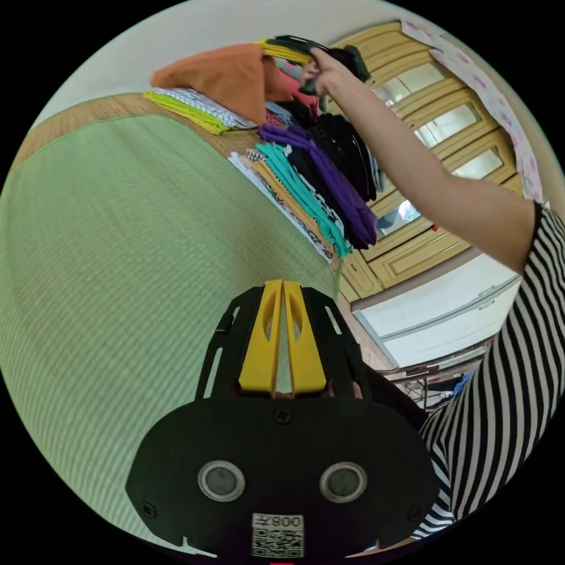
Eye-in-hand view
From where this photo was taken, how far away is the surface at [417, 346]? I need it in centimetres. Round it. 173
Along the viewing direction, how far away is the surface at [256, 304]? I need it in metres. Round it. 0.10
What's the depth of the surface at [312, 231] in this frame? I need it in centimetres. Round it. 40
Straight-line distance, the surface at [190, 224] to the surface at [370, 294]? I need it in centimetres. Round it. 172
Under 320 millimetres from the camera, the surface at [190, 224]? yes
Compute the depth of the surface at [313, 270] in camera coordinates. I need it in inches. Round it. 14
